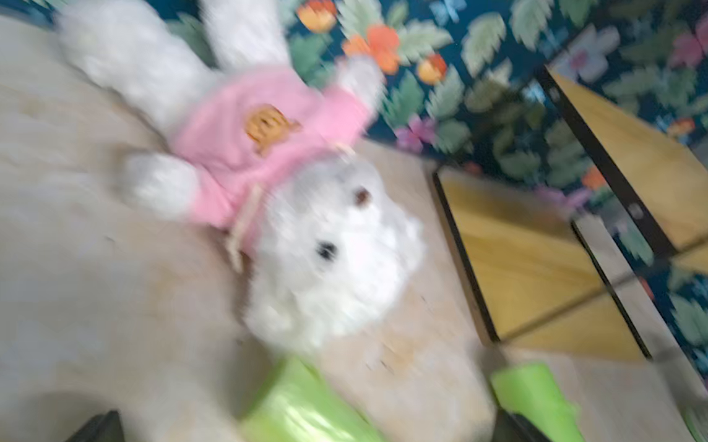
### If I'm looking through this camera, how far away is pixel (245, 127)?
Around 0.286 m

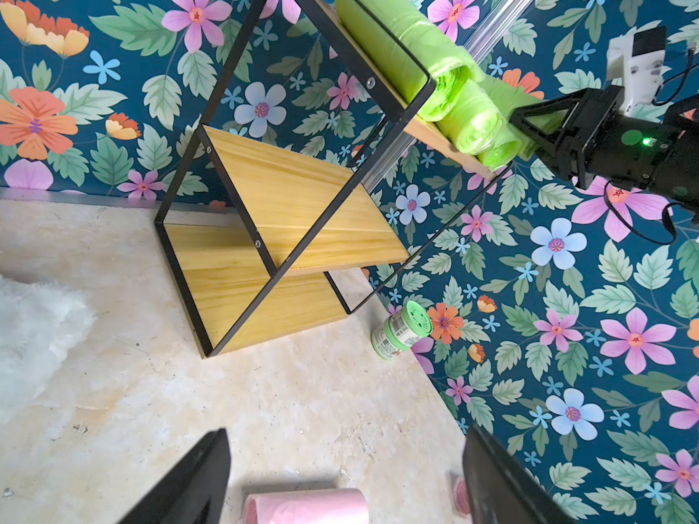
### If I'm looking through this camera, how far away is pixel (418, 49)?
Around 0.231 m

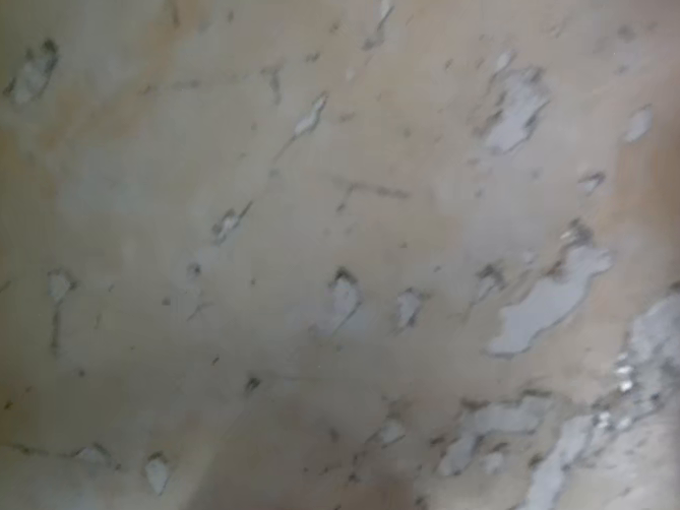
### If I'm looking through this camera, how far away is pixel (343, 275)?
Around 0.142 m

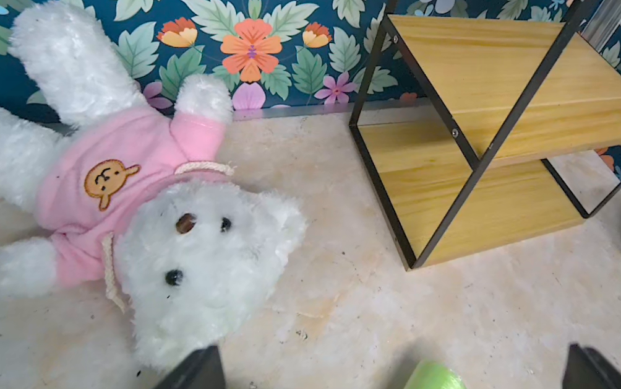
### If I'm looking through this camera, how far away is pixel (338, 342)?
Around 0.408 m

